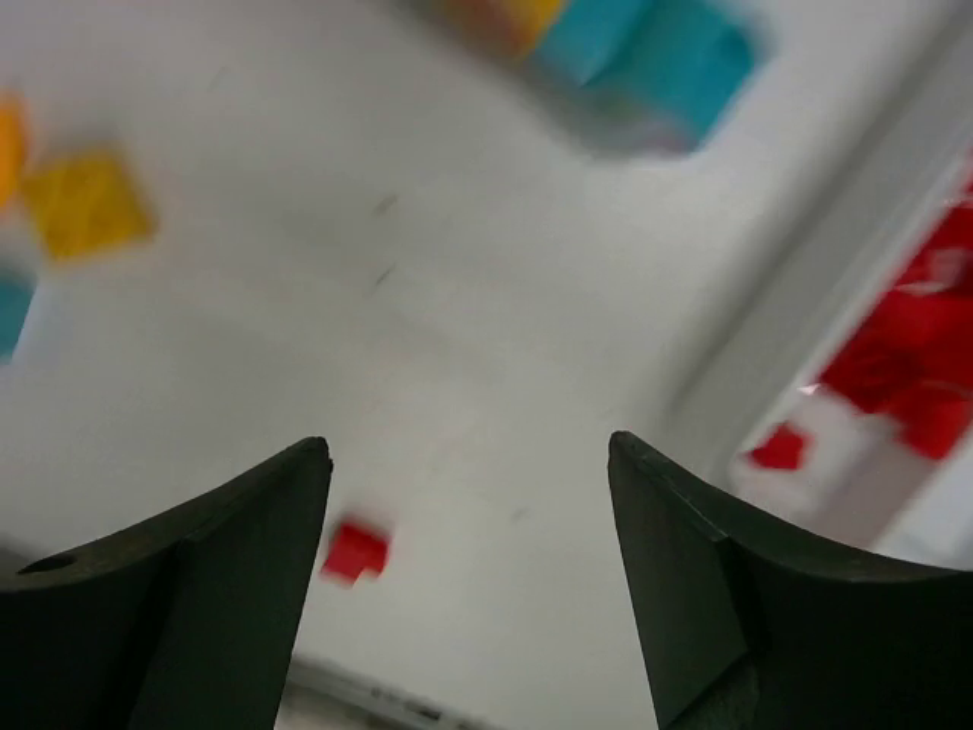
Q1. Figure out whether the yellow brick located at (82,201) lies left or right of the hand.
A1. For the yellow brick located at (82,201), it's left.

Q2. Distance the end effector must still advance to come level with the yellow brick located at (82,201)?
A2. 9.7 cm ahead.

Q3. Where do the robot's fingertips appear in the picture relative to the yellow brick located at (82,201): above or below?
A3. The robot's fingertips appear below the yellow brick located at (82,201) in the picture.

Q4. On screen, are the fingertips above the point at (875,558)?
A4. Yes.

